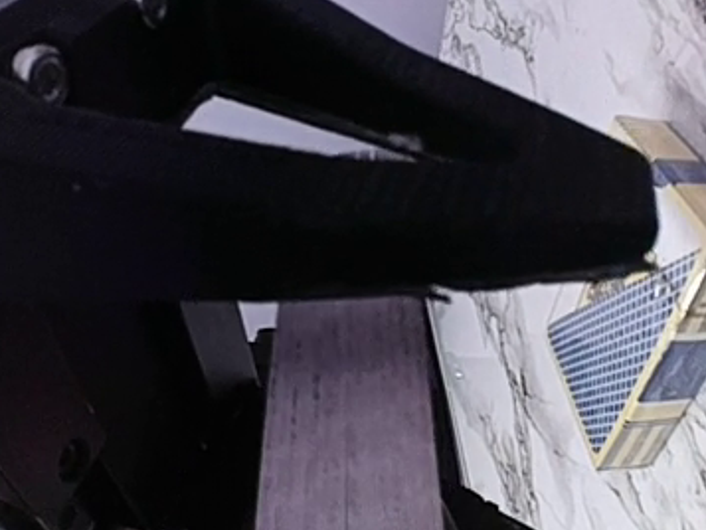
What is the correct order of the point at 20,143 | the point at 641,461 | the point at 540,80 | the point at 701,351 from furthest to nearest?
the point at 540,80 > the point at 641,461 > the point at 701,351 > the point at 20,143

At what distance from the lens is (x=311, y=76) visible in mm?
83

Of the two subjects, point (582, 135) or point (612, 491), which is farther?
point (612, 491)

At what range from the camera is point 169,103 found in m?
0.085

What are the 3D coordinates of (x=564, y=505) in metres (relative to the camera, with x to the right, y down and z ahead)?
(0.086, 0.100, 0.262)

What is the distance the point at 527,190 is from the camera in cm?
6.4

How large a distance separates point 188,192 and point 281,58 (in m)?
0.036

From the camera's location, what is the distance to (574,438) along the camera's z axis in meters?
0.259

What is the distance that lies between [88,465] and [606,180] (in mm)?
87

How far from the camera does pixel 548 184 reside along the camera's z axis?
6.5cm

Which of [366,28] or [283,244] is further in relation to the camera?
[366,28]

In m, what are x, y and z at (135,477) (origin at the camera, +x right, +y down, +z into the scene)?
(-0.039, 0.039, 0.116)

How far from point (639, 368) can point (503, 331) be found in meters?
0.175

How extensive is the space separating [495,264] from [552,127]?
21 millimetres

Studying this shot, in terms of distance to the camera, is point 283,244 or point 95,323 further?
point 95,323

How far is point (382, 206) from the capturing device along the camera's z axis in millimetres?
60

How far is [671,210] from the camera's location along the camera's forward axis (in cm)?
16.4

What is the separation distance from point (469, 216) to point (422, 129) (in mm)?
20

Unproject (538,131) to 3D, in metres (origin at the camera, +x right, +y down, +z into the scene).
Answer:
(0.020, -0.014, 0.071)

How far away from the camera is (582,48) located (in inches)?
10.06

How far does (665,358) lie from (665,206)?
40 mm

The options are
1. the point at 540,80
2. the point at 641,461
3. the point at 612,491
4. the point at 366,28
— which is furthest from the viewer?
the point at 540,80

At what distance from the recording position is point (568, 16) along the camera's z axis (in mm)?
267
